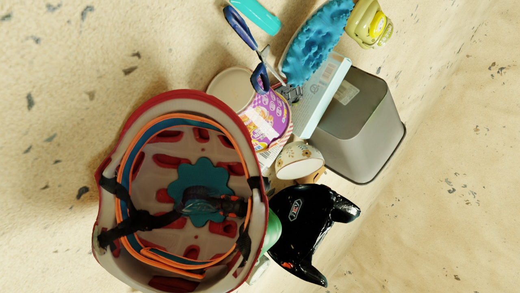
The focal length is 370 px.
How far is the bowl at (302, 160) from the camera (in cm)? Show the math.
Opposite edges: (275, 161), (324, 161)
Actual span ~ 11.3 cm
Span in pixels = 324 - 275 = 49 px
Depth = focal length * actual span / span in pixels = 370 * 11.3 / 49 = 85.3 cm
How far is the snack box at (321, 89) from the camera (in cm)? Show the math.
Opposite edges: (339, 54), (293, 134)
Actual span ~ 17.9 cm
Span in pixels = sqrt((339 - 293)**2 + (134 - 54)**2) = 92 px
Depth = focal length * actual span / span in pixels = 370 * 17.9 / 92 = 72.0 cm
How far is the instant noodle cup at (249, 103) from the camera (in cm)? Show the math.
Opposite edges: (222, 71), (284, 145)
Actual span ~ 14.2 cm
Span in pixels = sqrt((284 - 222)**2 + (145 - 71)**2) = 97 px
Depth = focal length * actual span / span in pixels = 370 * 14.2 / 97 = 54.2 cm
